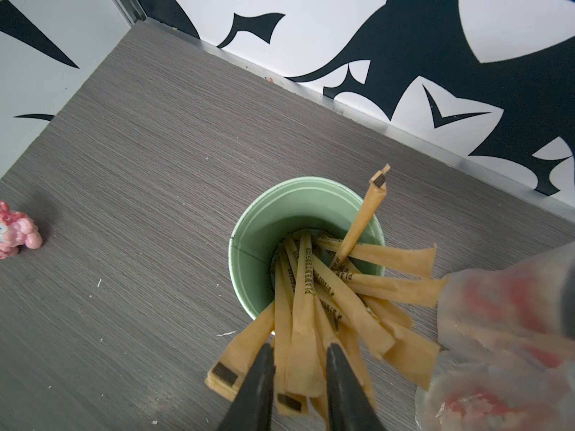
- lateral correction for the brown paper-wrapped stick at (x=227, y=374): left
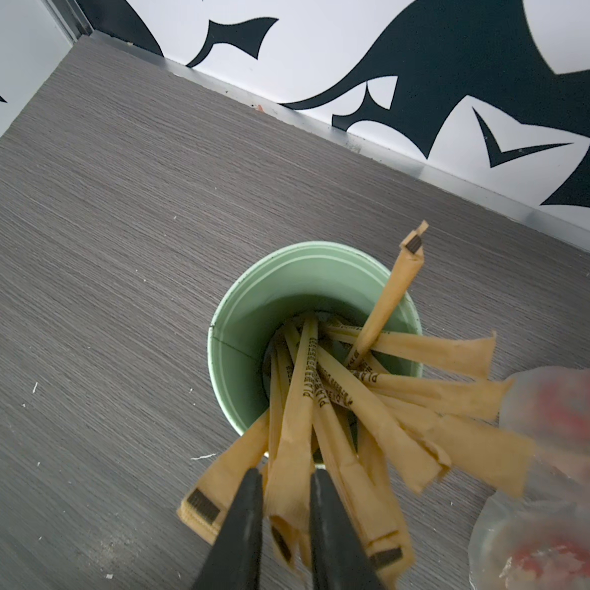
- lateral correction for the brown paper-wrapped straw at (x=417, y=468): right
